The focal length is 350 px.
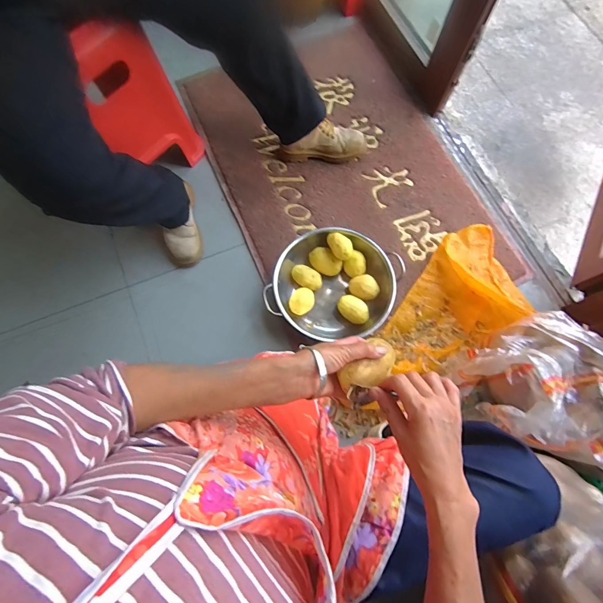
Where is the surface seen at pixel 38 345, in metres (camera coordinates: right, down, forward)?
(-0.744, 0.125, 0.985)

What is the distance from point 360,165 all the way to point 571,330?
71.0 cm

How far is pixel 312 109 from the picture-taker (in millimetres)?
952

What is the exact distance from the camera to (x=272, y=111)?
0.922 metres

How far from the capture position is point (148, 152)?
2.967 ft

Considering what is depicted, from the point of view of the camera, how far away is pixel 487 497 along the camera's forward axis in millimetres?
456

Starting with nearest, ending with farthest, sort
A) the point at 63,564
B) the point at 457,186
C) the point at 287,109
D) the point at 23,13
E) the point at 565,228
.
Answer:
the point at 63,564 → the point at 23,13 → the point at 287,109 → the point at 457,186 → the point at 565,228

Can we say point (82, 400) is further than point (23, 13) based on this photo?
No

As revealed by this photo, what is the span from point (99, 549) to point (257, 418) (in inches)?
10.88

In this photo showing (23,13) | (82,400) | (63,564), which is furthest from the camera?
(23,13)

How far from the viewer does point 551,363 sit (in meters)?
0.637

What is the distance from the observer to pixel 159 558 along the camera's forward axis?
0.627 feet

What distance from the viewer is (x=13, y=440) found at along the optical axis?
0.724 ft

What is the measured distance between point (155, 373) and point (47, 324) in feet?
2.746

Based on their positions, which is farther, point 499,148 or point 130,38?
point 499,148

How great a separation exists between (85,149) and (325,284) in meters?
0.608

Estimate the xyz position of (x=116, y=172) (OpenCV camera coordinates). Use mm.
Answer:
(-334, -234, 630)

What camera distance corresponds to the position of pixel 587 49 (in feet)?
4.646

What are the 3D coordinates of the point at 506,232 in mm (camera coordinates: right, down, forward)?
(610, -204, 1038)

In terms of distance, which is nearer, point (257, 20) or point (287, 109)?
point (257, 20)

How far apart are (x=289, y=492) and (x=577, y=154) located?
5.140 ft

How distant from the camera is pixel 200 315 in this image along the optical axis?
1.022 m

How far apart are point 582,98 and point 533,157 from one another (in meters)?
0.364
